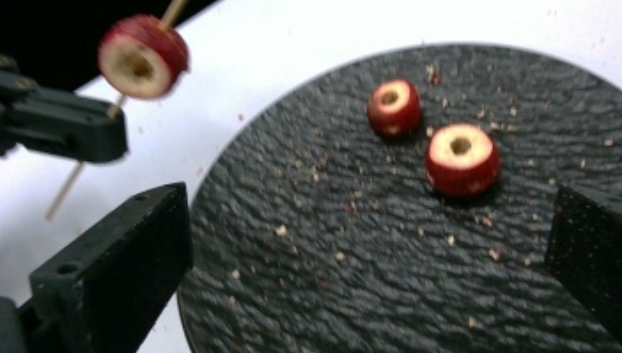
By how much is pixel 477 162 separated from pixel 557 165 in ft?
0.12

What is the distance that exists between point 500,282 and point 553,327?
0.071 feet

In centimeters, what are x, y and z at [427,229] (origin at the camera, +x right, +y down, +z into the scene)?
(5.0, 2.2, 16.1)

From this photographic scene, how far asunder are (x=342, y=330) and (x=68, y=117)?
0.461 feet

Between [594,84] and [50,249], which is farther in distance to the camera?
[50,249]

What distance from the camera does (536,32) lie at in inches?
9.18

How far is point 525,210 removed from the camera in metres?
0.15

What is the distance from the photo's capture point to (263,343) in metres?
0.15

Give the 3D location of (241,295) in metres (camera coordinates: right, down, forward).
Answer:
(-0.029, 0.050, 0.166)

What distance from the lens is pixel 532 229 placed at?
0.465ft

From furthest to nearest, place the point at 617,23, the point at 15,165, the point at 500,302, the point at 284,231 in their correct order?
the point at 15,165
the point at 617,23
the point at 284,231
the point at 500,302

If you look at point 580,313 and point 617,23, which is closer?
point 580,313

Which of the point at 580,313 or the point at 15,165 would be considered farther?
the point at 15,165

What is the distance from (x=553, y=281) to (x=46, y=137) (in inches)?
8.00

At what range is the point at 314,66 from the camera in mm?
304

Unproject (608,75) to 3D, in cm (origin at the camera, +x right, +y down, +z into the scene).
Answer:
(15.6, -5.3, 19.0)

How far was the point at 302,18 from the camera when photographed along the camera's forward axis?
0.38 metres

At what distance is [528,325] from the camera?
119 millimetres

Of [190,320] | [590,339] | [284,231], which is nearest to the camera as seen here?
[590,339]

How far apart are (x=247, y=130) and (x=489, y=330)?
0.17 m

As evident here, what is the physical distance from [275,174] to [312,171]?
0.83 inches

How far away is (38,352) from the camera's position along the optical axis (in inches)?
2.06

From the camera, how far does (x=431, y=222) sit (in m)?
0.16
